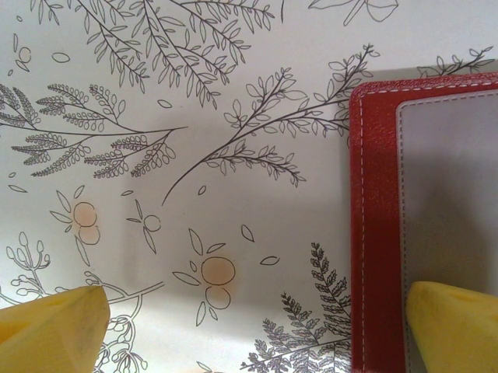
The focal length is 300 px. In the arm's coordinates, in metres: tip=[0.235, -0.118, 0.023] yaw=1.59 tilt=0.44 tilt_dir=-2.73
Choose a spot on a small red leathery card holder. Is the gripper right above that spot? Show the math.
Small red leathery card holder: at (424, 137)
Where the gripper would land: (263, 282)
Error right in the image ≈ 0.049 m
Error up in the image ≈ 0.048 m
Image right, in the arm's axes = (cos(yaw), sin(yaw)) = (cos(1.59), sin(1.59)) = (-0.019, 1.000)
Image up, in the arm's axes = (-sin(yaw), cos(yaw)) = (-1.000, -0.019)
Move = error right * image right + error up * image up = 0.049 * (-0.019, 1.000) + 0.048 * (-1.000, -0.019) = (-0.049, 0.048) m
Goal = tip + move = (0.235, -0.118) + (-0.049, 0.048) = (0.186, -0.070) m
Length of the move = sqrt((-0.049)^2 + 0.048^2) = 0.069 m
Lined up (within 0.02 m)? 0.069 >= 0.02, so no
